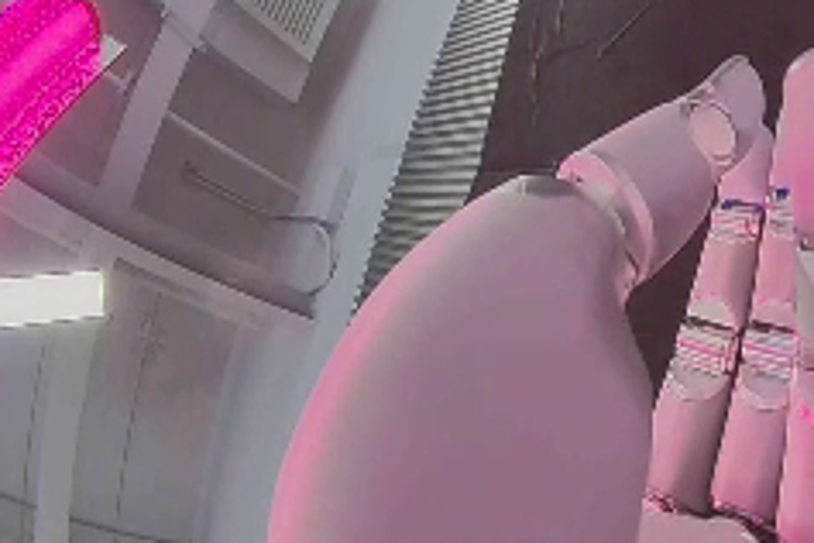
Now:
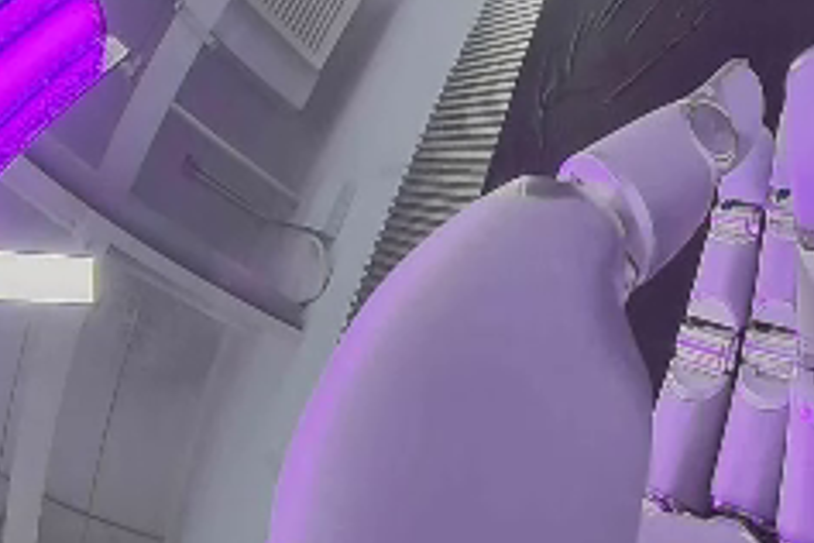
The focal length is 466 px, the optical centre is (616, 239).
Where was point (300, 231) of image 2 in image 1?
[304, 223]
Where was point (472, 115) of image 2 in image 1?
[465, 85]
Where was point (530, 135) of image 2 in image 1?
[524, 98]
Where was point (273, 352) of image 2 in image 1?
[285, 345]
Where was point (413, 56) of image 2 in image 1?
[403, 35]
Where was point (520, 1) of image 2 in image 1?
out of view
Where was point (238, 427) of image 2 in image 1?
[257, 423]
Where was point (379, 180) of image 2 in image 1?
[378, 161]
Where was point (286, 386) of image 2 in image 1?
[301, 376]
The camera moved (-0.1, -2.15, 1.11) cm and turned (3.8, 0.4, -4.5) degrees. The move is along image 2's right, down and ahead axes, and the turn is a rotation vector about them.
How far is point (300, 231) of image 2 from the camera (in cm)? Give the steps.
Match in image 1: (304, 223)
Lens distortion: too large to triangulate
Depth by eye: about 171.1 cm
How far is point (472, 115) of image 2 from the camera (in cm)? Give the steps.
Match in image 1: (465, 85)
Lens distortion: too large to triangulate
Depth by eye: about 140.7 cm
